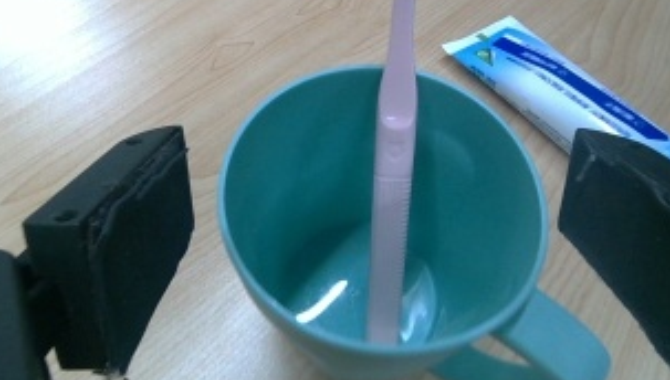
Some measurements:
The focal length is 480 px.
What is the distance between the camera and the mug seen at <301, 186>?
approximately 177 mm
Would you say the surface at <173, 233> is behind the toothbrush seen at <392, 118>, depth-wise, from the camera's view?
no
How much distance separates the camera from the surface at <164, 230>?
approximately 91 mm
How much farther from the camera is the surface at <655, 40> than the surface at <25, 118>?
approximately 46 mm
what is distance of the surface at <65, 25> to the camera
approximately 292 mm
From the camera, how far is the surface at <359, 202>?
approximately 204 mm
